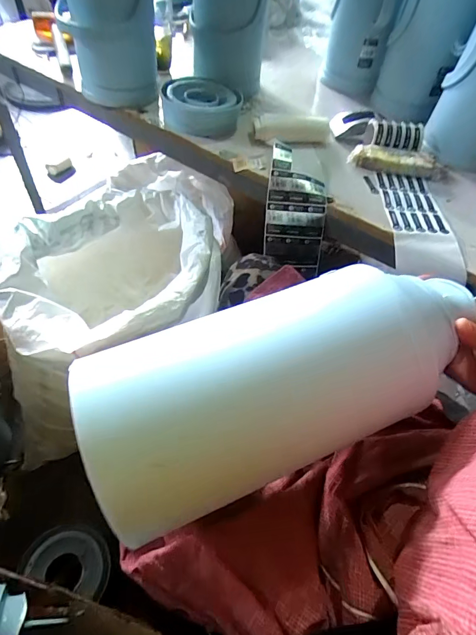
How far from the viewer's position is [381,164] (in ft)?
2.24

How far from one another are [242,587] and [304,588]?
5.8cm

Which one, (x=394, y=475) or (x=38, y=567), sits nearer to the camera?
(x=394, y=475)

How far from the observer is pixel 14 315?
0.52 metres

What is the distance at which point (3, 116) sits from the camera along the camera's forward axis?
98.3 centimetres

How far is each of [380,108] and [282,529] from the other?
0.88 metres

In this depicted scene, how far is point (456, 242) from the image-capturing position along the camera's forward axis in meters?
0.57

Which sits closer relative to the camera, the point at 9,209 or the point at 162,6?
the point at 162,6

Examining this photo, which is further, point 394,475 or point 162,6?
point 162,6

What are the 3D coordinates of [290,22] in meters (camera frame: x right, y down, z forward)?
(0.166, -0.933, 1.176)

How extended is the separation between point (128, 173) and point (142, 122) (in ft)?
1.25

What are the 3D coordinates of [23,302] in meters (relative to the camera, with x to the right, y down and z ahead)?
(-0.308, -0.022, 0.533)

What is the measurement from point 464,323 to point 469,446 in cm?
10.6

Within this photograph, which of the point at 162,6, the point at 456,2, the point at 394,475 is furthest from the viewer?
the point at 162,6

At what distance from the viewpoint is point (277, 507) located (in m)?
0.38

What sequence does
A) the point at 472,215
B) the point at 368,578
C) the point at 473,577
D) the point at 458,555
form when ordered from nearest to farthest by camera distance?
the point at 473,577 < the point at 458,555 < the point at 368,578 < the point at 472,215

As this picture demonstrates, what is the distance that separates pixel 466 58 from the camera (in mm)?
626

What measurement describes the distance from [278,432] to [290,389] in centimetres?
3.5

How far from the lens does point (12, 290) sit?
1.753ft

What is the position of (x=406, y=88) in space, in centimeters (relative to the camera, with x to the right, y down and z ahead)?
(37.7, -51.1, 83.0)

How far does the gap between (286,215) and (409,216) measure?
20.1 cm

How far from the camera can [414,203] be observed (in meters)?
0.64

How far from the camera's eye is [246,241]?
1.37 m
